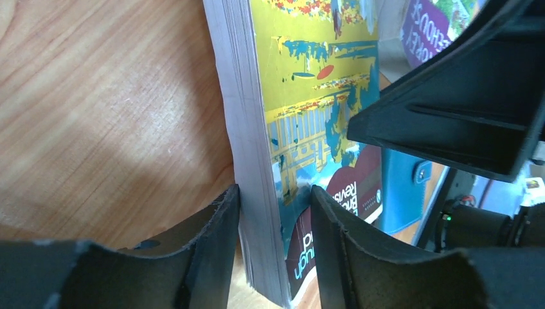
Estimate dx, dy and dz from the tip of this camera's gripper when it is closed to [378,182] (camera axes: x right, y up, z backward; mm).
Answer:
(81, -2, -68)

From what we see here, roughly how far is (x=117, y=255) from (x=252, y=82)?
0.091 metres

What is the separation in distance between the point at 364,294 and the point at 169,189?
0.108 meters

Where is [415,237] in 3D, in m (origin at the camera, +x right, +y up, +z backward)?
(0.160, -0.094, -0.320)

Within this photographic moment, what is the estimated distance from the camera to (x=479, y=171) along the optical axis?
0.129 metres

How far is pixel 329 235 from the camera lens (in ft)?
0.320

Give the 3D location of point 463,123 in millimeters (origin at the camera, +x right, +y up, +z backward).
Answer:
(89, 16, -132)

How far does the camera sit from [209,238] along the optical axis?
81 mm

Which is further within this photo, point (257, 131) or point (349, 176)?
point (349, 176)

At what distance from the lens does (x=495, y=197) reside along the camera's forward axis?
1.583 ft

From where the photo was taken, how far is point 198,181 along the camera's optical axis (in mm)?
149

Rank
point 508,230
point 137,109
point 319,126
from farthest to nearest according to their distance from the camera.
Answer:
point 508,230 → point 319,126 → point 137,109

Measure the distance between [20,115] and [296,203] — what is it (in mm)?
119

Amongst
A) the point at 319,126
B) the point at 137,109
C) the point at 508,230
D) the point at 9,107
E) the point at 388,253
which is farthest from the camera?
the point at 508,230

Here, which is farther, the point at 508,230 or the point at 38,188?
the point at 508,230

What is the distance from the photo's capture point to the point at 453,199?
0.351 m

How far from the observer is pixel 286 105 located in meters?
0.131

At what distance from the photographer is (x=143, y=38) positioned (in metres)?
0.123

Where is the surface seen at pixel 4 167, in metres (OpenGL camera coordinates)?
(-0.100, -0.004, -0.101)

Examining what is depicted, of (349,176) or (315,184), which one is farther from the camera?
(349,176)

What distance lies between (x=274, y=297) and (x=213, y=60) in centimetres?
12.9

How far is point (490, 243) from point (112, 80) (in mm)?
368

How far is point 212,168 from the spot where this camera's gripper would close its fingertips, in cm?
3.6

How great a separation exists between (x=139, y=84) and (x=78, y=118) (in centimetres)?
2.8

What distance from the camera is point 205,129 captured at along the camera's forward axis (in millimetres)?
147

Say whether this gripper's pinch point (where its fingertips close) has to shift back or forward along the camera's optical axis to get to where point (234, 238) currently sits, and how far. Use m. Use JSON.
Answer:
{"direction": "back", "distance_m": 0.023}

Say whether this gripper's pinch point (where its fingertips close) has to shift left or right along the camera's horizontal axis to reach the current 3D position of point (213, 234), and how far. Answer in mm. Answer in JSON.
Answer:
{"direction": "left", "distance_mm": 18}
